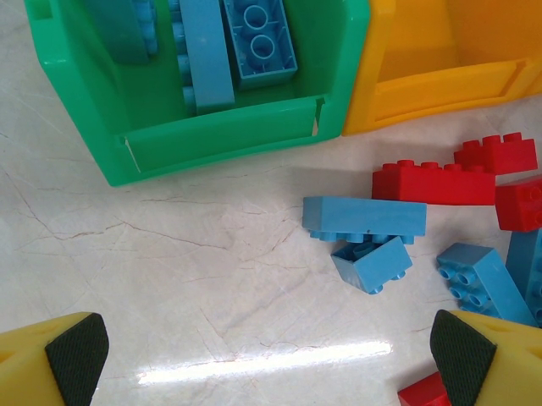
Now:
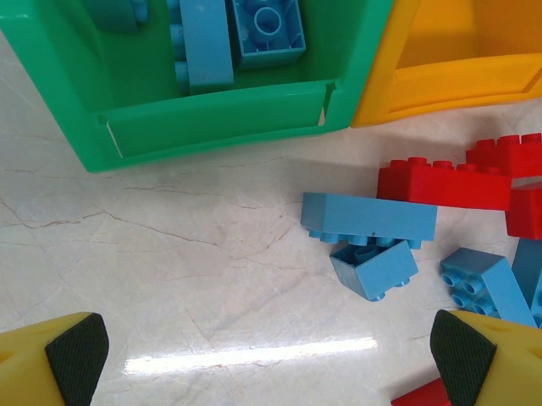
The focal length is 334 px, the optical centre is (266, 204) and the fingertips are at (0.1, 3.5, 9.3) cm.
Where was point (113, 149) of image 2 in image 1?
[132, 165]
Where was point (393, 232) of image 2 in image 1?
[386, 229]
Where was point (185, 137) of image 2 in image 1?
[194, 152]
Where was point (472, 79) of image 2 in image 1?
[450, 87]
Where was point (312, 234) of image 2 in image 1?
[313, 235]
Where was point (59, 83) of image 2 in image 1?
[89, 112]
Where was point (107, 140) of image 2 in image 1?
[127, 158]
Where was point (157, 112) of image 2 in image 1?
[169, 131]
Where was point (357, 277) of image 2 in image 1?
[355, 271]
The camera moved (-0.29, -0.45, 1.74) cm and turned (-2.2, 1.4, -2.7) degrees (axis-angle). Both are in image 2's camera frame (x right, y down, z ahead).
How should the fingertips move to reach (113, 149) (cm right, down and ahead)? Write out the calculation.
Match in image 1: (132, 165)
Lens distortion: small
Without the rotation = (132, 165) rotated by (2.2, -1.4, 2.7) degrees = (124, 145)
Shift in x = 124 - 113 = 11 px
Pixels from centre = 124 - 266 = -142 px
Depth = (focal length × move right - pixels from centre × move ahead) / shift = (334 × (-0.29) - (-142) × 1.74) / 11 = (-96.86 - (-247.08)) / 11 = 150.22 / 11 = 13.7 cm
Right of the camera = (x - centre x) × depth / focal length = (113 - 266) × 13.7 / 334 = -6.3 cm
Down from the camera = (y - centre y) × depth / focal length = (149 - 204) × 13.7 / 334 = -2.3 cm
From the fingertips = (right, down, depth) - fingertips = (-6.3, -2.3, 13.7) - (0.1, 3.5, 9.3) = (-6.4, -5.8, 4.4) cm
Between the fingers? no
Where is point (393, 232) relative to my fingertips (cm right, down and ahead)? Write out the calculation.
Match in image 1: (386, 229)
Lens distortion: small
Without the rotation = (386, 229) rotated by (2.2, -1.4, 2.7) degrees = (376, 221)
Shift in x = 376 - 393 = -17 px
Pixels from centre = 376 - 266 = 110 px
Depth = (focal length × move right - pixels from centre × move ahead) / shift = (334 × (-0.29) - 110 × 1.74) / (-17) = (-96.86 - 191.4) / (-17) = -288.26 / (-17) = 17.0 cm
Right of the camera = (x - centre x) × depth / focal length = (393 - 266) × 17.0 / 334 = 6.5 cm
Down from the camera = (y - centre y) × depth / focal length = (232 - 204) × 17.0 / 334 = 1.4 cm
From the fingertips = (right, down, depth) - fingertips = (6.5, 1.4, 17.0) - (0.1, 3.5, 9.3) = (6.4, -2.1, 7.7) cm
Between the fingers? no
